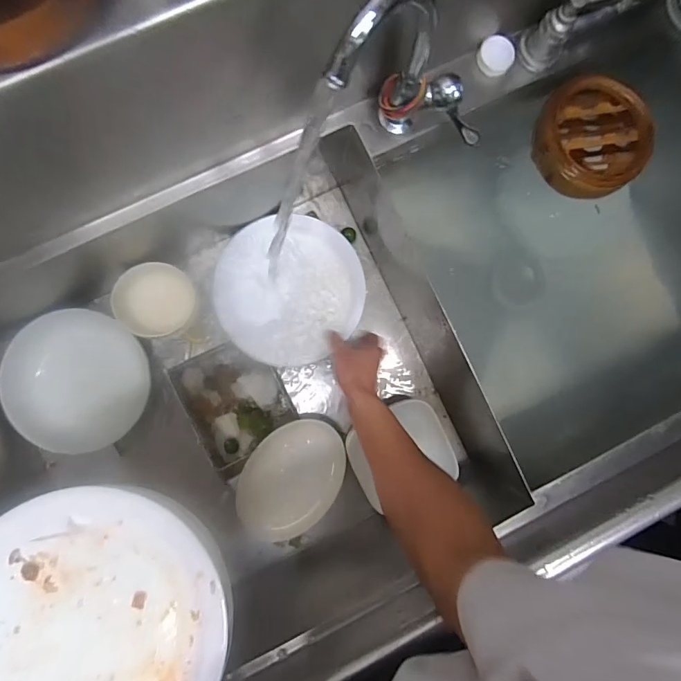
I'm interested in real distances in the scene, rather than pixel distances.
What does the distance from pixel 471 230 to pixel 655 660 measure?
0.63 metres

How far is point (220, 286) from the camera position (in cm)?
67.1

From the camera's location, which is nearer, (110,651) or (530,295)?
(110,651)

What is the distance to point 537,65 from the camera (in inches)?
20.67

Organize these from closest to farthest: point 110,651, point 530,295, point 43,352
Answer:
point 110,651, point 43,352, point 530,295

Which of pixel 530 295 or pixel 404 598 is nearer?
pixel 404 598

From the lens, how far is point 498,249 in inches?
28.13

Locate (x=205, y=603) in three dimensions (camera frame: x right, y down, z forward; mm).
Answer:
(-112, 217, 355)

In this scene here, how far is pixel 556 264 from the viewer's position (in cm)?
69.2

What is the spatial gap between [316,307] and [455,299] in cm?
23.8

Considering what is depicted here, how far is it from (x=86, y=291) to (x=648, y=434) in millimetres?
814

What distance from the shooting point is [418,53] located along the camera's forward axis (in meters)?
0.39

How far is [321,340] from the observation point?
2.237ft

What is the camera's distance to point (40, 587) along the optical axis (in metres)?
0.36

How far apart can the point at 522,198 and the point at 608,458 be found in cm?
39.8

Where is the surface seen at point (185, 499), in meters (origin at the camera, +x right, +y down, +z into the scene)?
(-0.237, 0.243, 0.657)

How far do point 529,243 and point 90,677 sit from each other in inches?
29.71

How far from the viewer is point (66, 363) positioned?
2.200 feet

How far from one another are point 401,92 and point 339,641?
60.1cm

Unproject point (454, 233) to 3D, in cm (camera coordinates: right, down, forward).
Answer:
(18.4, -17.3, 69.3)

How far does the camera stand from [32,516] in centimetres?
36.3

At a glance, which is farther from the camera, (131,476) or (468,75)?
(131,476)

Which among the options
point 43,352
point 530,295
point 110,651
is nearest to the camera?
point 110,651
